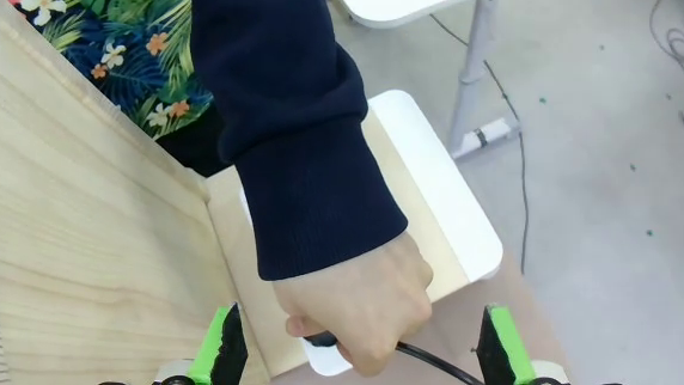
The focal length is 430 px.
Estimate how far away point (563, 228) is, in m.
1.264
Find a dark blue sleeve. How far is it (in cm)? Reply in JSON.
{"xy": [278, 73], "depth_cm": 20.3}
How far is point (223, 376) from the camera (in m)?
0.107
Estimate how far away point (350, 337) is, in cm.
22.3
